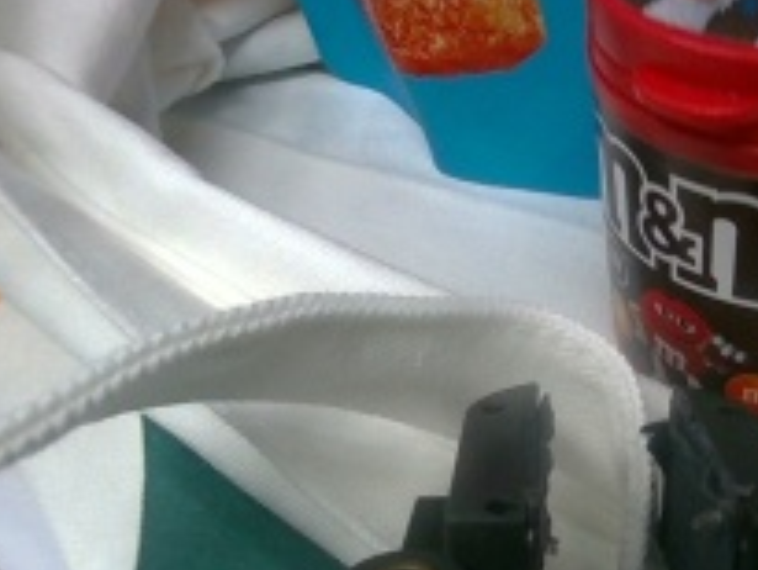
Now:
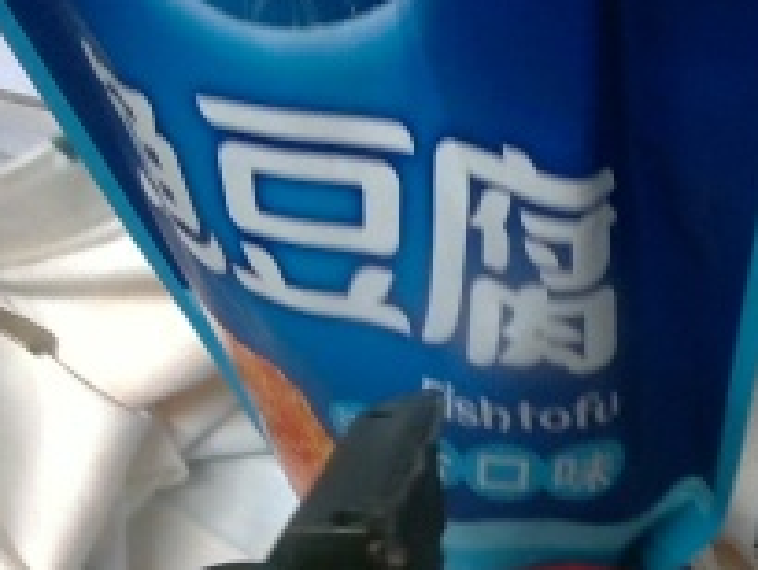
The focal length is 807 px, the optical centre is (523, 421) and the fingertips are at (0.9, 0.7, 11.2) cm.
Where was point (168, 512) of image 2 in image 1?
[202, 126]
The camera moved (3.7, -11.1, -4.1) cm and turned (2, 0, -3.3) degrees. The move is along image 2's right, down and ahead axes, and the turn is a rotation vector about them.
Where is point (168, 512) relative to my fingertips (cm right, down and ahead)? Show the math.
Same point in image 1: (202, 126)
Lens distortion: small
Without the rotation = (202, 126) rotated by (-2, 0, 3.3) degrees = (222, 140)
Parallax in y = 140 − 512 = -372 px
Pixels from centre = 140 − 421 = -281 px
Depth = (focal length × move down − pixels from centre × move ahead) / parallax = (807 × (-11.1) − (-281) × (-4.1)) / (-372) = (-8957.7 − 1152.1) / (-372) = -10109.8 / (-372) = 27.2 cm
Right of the camera = (x − centre x) × depth / focal length = (168 − 523) × 27.2 / 807 = -12.0 cm
Down from the camera = (y − centre y) × depth / focal length = (512 − 421) × 27.2 / 807 = 3.1 cm
From the fingertips = (right, down, depth) − fingertips = (-12.0, 3.1, 27.2) − (0.9, 0.7, 11.2) = (-12.9, 2.4, 16.0) cm
Between the fingers? no
